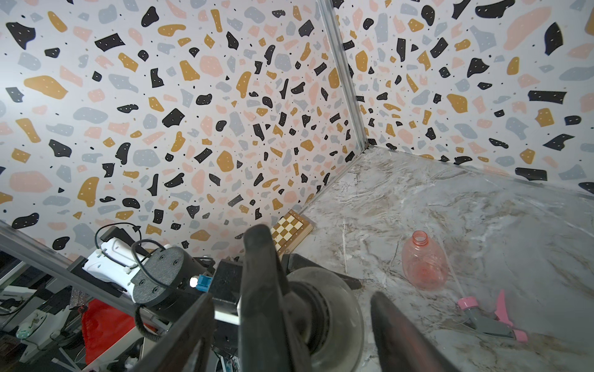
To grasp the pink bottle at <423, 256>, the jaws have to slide right.
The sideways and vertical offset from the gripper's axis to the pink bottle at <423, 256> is 10.1 inches right and 8.4 inches down.
